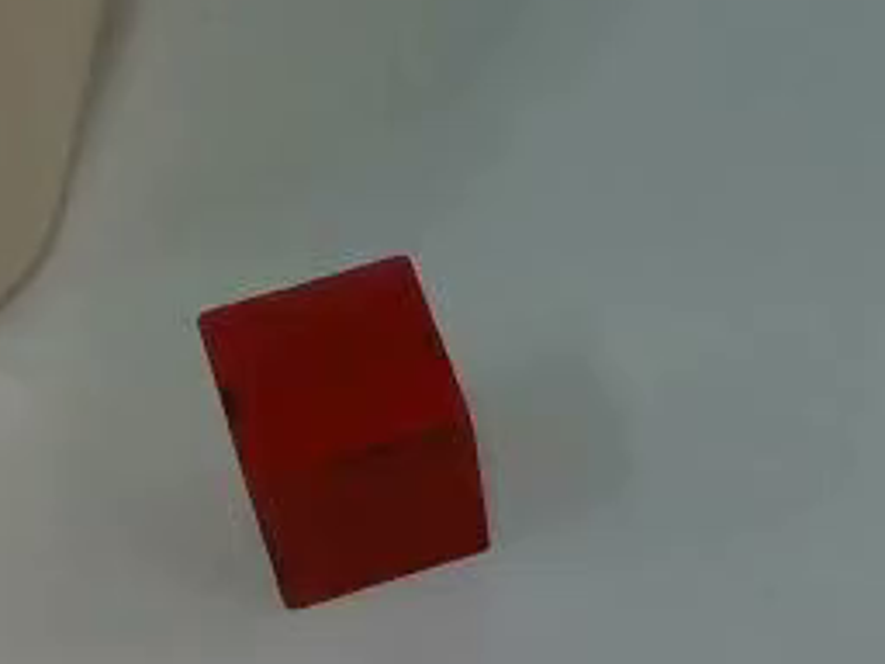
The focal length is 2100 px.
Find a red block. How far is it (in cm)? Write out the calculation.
Position in the image: (350, 430)
Opposite edges: (306, 283), (397, 577)
Span in pixels = √((397 - 306)² + (577 - 283)²) = 308 px
Actual span ≈ 6.9 cm
Depth = focal length · actual span / span in pixels = 2100 · 6.9 / 308 = 47.0 cm
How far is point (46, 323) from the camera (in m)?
0.53
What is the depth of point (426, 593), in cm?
47.2
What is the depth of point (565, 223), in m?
0.54
